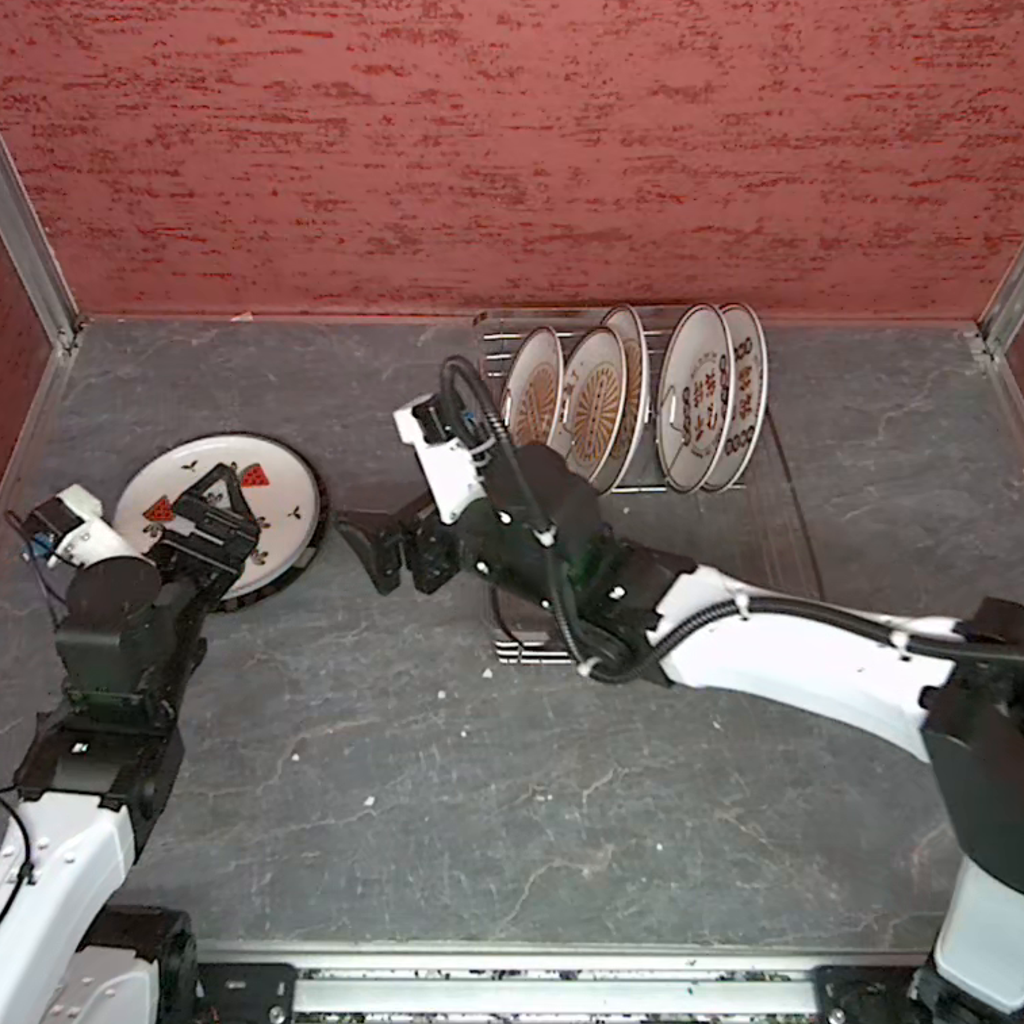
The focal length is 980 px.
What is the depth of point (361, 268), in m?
1.21
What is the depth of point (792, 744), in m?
0.90
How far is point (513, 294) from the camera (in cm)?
125.8
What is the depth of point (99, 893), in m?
0.55
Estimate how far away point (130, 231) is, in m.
1.18
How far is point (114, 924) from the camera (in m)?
0.67
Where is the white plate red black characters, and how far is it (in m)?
(697, 401), 1.058 m
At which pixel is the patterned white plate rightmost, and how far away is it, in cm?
(750, 367), 101.2 cm
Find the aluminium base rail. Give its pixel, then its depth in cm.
(359, 1015), 76.5 cm
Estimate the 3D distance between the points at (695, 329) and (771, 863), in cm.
52.2
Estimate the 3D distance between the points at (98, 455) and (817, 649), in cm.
85.7
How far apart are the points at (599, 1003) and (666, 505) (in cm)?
47.5
